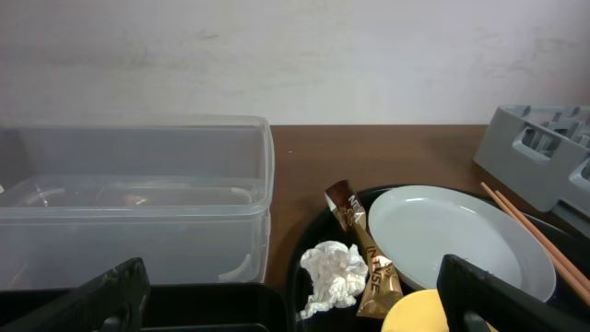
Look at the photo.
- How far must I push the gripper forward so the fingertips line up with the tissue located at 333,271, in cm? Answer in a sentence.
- Only counting the approach direction, the tissue located at 333,271 is forward of the fingertip plane by 13.5 centimeters.
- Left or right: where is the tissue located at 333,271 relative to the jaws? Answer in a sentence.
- In this image, the tissue located at 333,271 sits on the gripper's right.
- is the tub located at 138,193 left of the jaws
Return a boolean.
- true
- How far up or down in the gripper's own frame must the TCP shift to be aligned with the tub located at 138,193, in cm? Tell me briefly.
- The gripper should go 13.5 centimeters down.
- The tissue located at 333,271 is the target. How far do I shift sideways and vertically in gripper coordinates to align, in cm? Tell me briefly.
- It's 3.5 centimeters to the right and 13.7 centimeters down.
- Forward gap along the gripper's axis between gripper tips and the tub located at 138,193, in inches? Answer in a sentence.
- Along the tool axis, the tub located at 138,193 sits beyond the tool tip by 10.7 inches.
